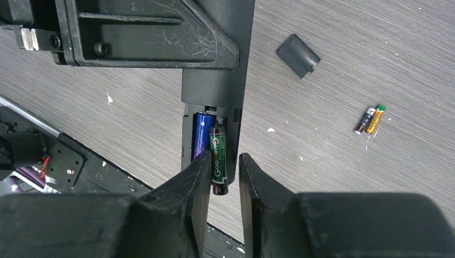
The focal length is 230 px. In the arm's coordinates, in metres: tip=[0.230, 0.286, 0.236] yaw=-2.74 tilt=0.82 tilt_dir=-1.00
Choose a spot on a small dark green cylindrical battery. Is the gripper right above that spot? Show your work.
Small dark green cylindrical battery: pixel (217, 131)
Going straight down, the gripper lands at: (224, 156)
Offset right in the image ≈ -0.004 m
Offset up in the image ≈ 0.017 m
Image right, in the arm's axes = (cos(yaw), sin(yaw)) = (cos(-2.74), sin(-2.74)) = (-0.920, -0.391)
Image up, in the arm's axes = (-sin(yaw), cos(yaw)) = (0.391, -0.920)
Move = offset right × image right + offset up × image up = -0.004 × (-0.920, -0.391) + 0.017 × (0.391, -0.920) = (0.010, -0.014) m
Goal = tip + move = (0.230, 0.286) + (0.010, -0.014) = (0.240, 0.272) m
Length of the move = √(0.010² + (-0.014)²) = 0.017 m
Lined up (within 0.02 m)? 0.017 < 0.02, so yes
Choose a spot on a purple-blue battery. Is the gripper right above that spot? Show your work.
Purple-blue battery: pixel (204, 118)
Going straight down, the gripper lands at: (224, 156)
Offset right in the image ≈ -0.011 m
Offset up in the image ≈ 0.024 m
Image right, in the arm's axes = (cos(yaw), sin(yaw)) = (cos(-2.74), sin(-2.74)) = (-0.920, -0.391)
Image up, in the arm's axes = (-sin(yaw), cos(yaw)) = (0.391, -0.920)
Move = offset right × image right + offset up × image up = -0.011 × (-0.920, -0.391) + 0.024 × (0.391, -0.920) = (0.020, -0.018) m
Goal = tip + move = (0.230, 0.286) + (0.020, -0.018) = (0.250, 0.268) m
Length of the move = √(0.020² + (-0.018)²) = 0.027 m
Lined up (within 0.02 m)? 0.027 ≥ 0.02, so no
